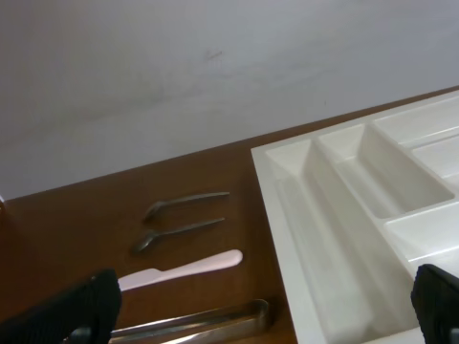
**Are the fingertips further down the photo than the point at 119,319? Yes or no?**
no

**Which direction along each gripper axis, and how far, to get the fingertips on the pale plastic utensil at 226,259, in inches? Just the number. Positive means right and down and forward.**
-1.9, +6.5, +7.7

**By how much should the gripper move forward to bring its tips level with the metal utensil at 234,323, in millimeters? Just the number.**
114

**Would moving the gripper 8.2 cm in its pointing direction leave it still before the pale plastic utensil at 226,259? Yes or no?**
yes

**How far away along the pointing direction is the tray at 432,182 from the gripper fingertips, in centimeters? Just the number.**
20.2

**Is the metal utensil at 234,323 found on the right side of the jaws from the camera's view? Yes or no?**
no

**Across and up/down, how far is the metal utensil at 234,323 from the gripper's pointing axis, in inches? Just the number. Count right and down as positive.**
-1.2, +6.5

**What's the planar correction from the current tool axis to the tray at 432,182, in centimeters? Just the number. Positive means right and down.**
+16.3, +7.2

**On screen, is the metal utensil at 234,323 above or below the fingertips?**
below

